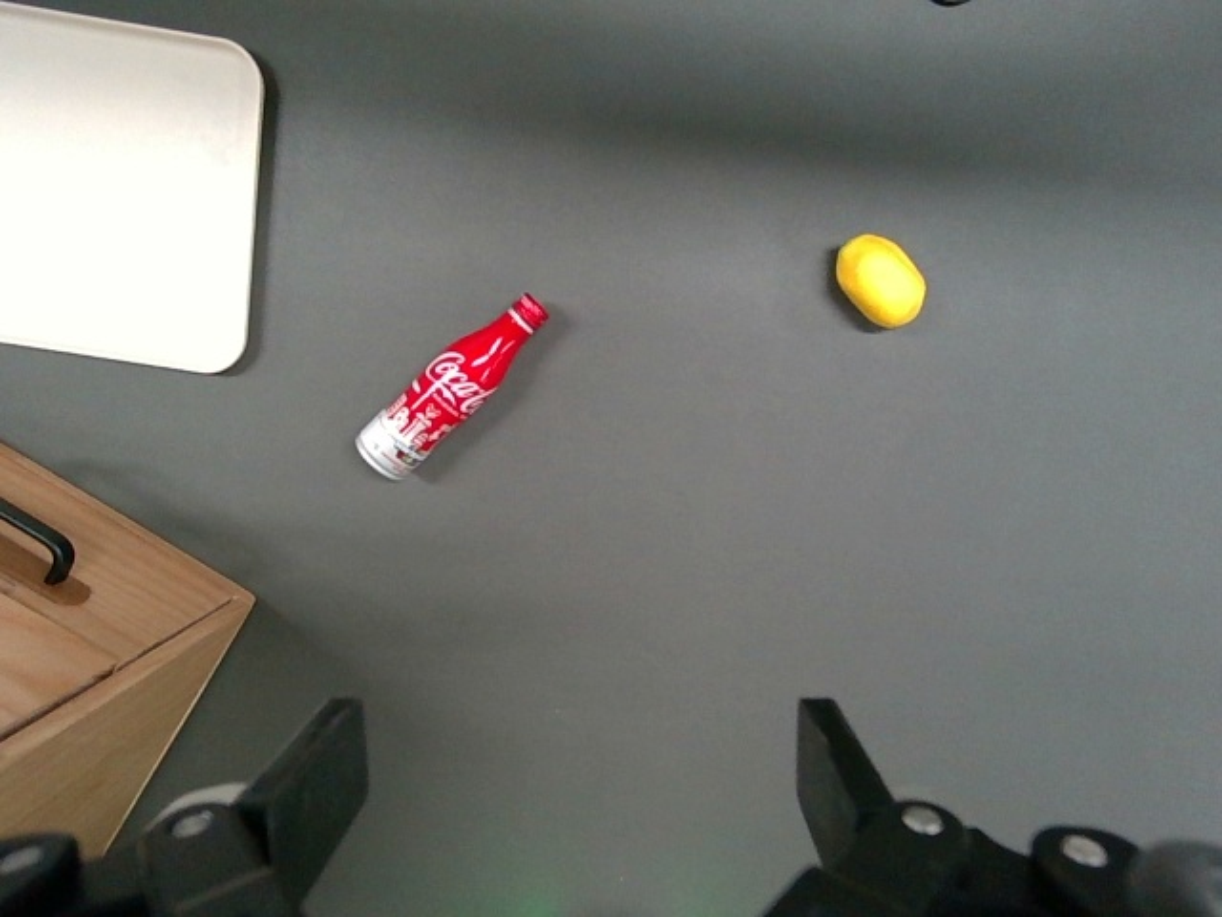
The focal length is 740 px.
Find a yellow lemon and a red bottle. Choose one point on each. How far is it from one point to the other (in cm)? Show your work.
Yellow lemon: pixel (881, 277), depth ≈ 58.1 cm
Red bottle: pixel (455, 383), depth ≈ 58.0 cm
Difference in the image plane ≈ 34.7 cm
Depth difference = 58.1 − 58.0 = 0.1 cm
Total distance = √(difference in the image plane² + depth difference²) = √(34.7² + 0.1²) = 34.7 cm
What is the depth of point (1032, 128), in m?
0.60
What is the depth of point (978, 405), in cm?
63.8
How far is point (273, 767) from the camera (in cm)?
11.4
